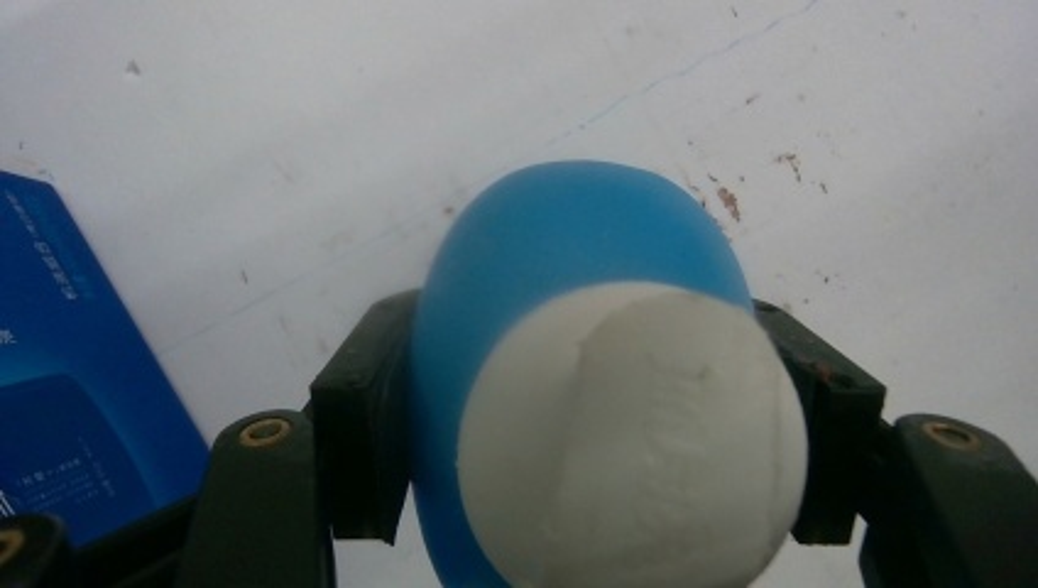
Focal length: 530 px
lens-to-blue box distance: 7 inches.
